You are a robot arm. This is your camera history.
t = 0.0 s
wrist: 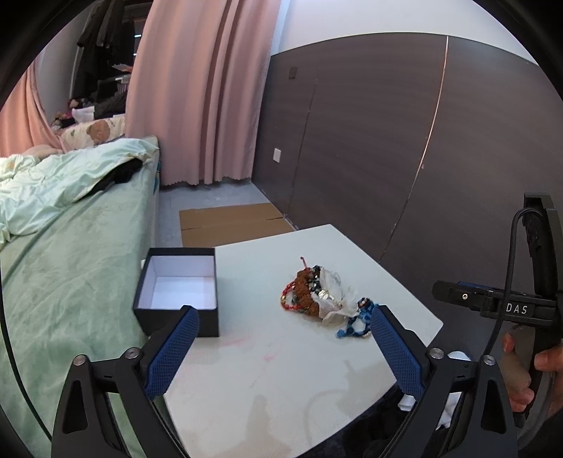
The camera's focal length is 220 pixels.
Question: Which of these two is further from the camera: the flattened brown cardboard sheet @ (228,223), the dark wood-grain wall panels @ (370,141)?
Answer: flattened brown cardboard sheet

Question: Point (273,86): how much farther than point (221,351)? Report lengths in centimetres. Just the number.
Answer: 108.5

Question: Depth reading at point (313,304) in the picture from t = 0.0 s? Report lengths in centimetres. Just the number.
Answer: 29.3

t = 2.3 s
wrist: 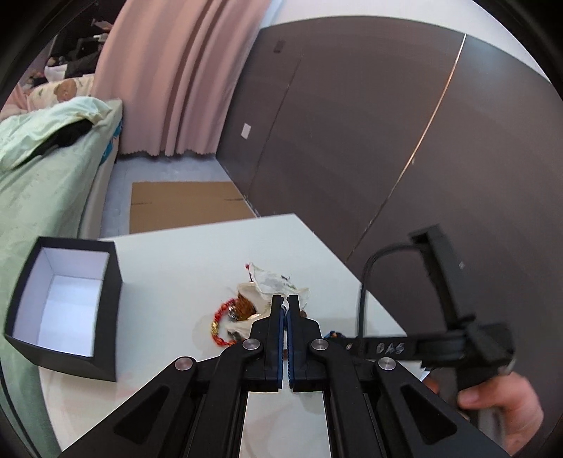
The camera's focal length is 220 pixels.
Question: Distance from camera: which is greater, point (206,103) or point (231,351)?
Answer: point (206,103)

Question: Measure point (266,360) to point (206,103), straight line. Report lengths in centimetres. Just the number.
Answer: 162.2

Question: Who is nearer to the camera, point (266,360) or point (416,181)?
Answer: point (266,360)

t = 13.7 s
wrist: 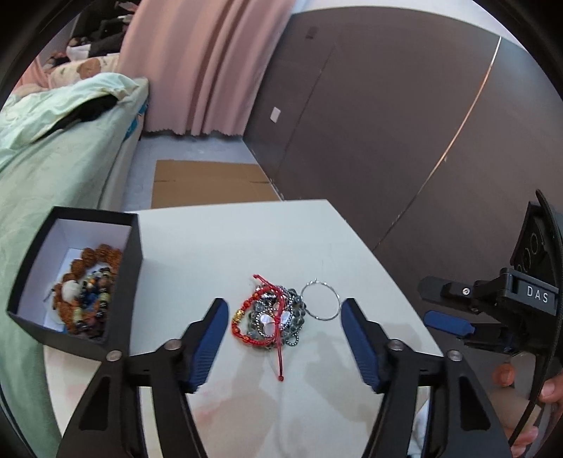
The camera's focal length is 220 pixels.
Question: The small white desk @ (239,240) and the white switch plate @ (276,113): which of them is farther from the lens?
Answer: white switch plate

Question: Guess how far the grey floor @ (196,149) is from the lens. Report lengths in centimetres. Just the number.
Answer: 127.4

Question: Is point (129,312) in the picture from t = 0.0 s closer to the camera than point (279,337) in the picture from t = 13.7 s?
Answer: no

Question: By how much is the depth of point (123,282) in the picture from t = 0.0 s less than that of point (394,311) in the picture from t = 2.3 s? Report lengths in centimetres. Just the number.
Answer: 32.9

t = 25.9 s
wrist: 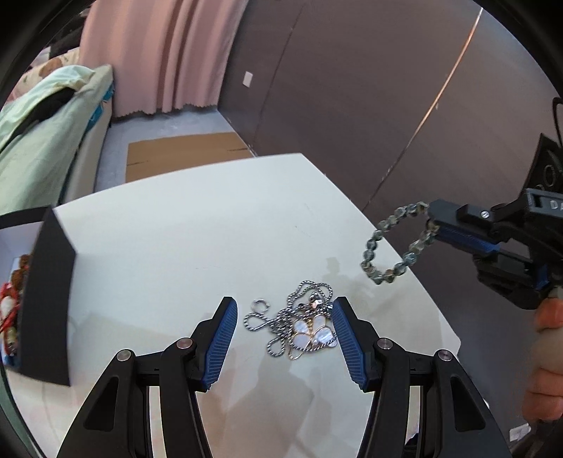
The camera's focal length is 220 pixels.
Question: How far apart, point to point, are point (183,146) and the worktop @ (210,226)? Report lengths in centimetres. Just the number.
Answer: 105.3

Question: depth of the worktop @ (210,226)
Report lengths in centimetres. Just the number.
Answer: 18.9

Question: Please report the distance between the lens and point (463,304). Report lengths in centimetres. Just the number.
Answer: 42.0

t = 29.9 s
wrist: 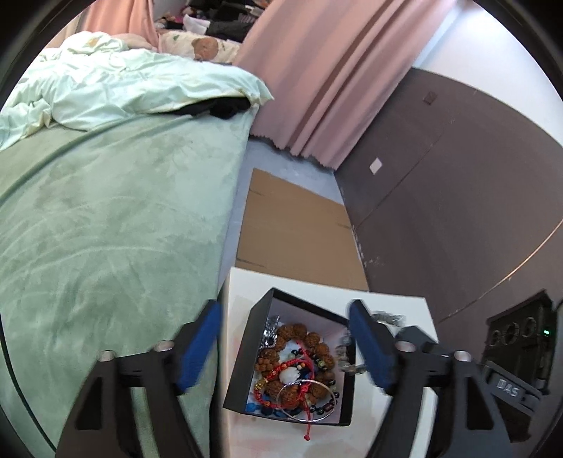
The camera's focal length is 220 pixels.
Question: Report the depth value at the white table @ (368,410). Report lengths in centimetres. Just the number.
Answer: 20.8

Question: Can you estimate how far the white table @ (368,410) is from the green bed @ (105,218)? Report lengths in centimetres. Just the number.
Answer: 41.6

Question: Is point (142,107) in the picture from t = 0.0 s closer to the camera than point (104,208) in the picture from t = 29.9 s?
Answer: no

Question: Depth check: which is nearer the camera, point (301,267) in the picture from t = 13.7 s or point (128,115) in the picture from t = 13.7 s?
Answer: point (301,267) in the picture from t = 13.7 s

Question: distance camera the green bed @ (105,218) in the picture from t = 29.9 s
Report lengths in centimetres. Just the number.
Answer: 20.0

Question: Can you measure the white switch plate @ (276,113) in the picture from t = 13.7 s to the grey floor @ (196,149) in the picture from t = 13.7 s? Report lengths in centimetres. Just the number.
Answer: 57.4

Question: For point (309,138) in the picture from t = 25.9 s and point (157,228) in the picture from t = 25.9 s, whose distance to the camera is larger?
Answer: point (309,138) in the picture from t = 25.9 s

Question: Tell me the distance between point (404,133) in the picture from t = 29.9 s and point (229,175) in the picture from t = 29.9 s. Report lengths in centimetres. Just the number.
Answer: 118.6

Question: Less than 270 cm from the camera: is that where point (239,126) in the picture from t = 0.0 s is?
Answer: yes

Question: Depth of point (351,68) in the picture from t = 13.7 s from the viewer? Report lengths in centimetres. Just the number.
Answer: 65.1

